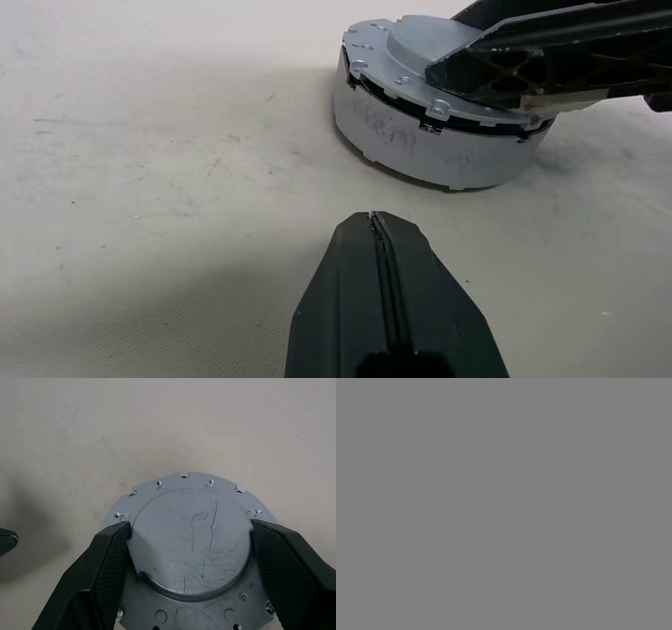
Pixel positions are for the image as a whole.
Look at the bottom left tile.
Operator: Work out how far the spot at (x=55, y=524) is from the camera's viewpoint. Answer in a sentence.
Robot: The spot at (x=55, y=524) sits 5.9 inches from the camera.
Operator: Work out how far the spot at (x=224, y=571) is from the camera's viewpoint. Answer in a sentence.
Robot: The spot at (x=224, y=571) sits 3.3 inches from the camera.
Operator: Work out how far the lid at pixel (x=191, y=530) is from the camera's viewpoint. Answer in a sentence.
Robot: The lid at pixel (x=191, y=530) sits 3.7 inches from the camera.
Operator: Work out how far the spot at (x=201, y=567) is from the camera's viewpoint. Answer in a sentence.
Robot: The spot at (x=201, y=567) sits 3.4 inches from the camera.
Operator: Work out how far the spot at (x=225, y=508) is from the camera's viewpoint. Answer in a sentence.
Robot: The spot at (x=225, y=508) sits 4.0 inches from the camera.
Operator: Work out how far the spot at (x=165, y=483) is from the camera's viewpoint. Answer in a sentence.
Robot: The spot at (x=165, y=483) sits 4.5 inches from the camera.
